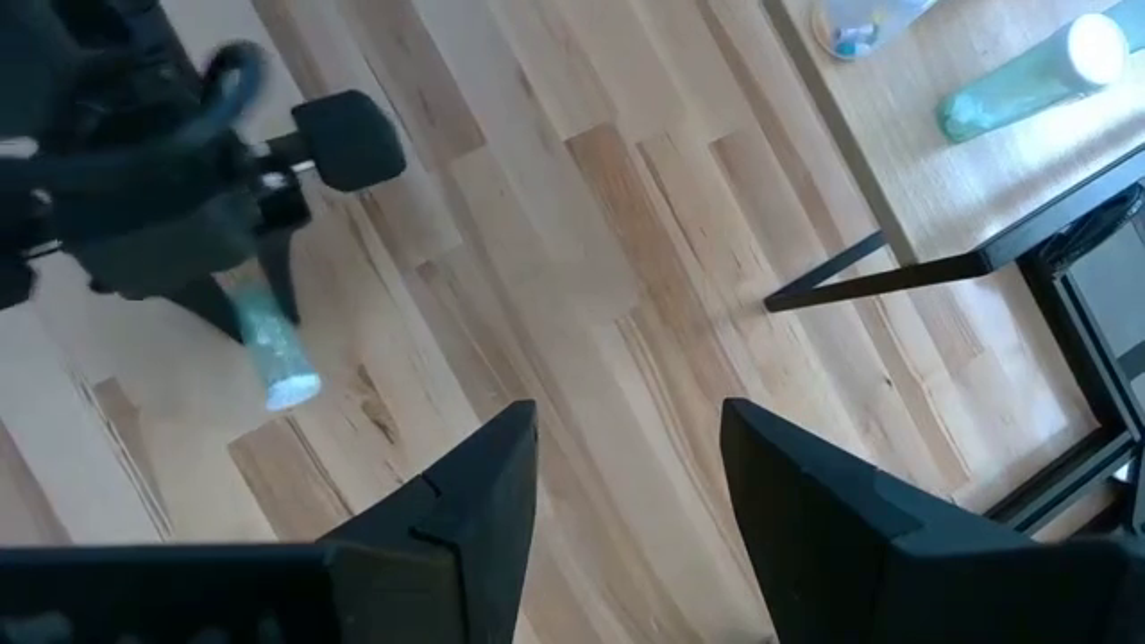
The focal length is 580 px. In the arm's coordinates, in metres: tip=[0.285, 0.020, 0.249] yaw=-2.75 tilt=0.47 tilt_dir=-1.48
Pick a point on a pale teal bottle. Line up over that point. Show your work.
Pale teal bottle: pixel (1070, 65)
Spot straight below the gripper: (540, 388)
Gap right in the image ≈ 0.172 m
Gap up in the image ≈ 0.117 m
Image right, in the arm's axes = (cos(yaw), sin(yaw)) = (cos(-2.75), sin(-2.75)) = (-0.924, -0.382)
Image up, in the arm's axes = (-sin(yaw), cos(yaw)) = (0.382, -0.924)
Move = gap right × image right + gap up × image up = 0.172 × (-0.924, -0.382) + 0.117 × (0.382, -0.924) = (-0.114, -0.174) m
New position = tip + move = (0.285, 0.020) + (-0.114, -0.174) = (0.171, -0.154) m
Distance to move = √((-0.114)² + (-0.174)²) = 0.208 m
Lined up before moving (within 0.02 m)? 0.208 ≥ 0.02, so no
